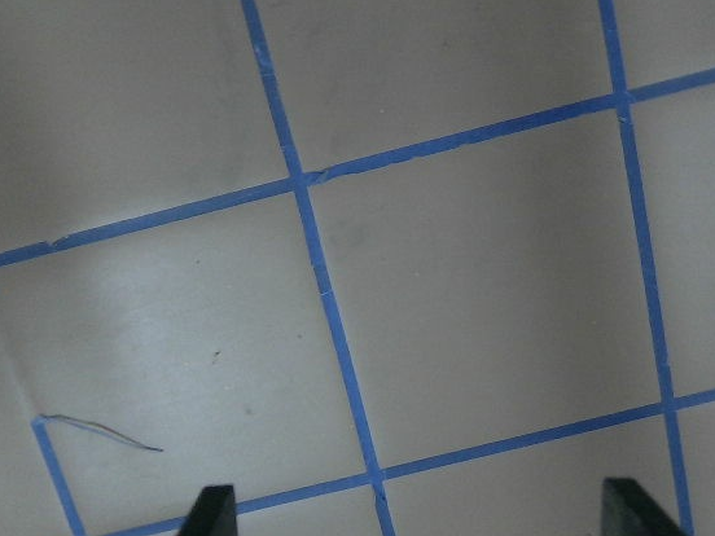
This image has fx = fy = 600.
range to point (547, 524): 0.489 m
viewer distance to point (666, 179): 0.438 m
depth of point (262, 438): 0.477 m
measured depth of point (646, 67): 0.425 m
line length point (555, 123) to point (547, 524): 0.321 m
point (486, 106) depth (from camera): 0.431 m
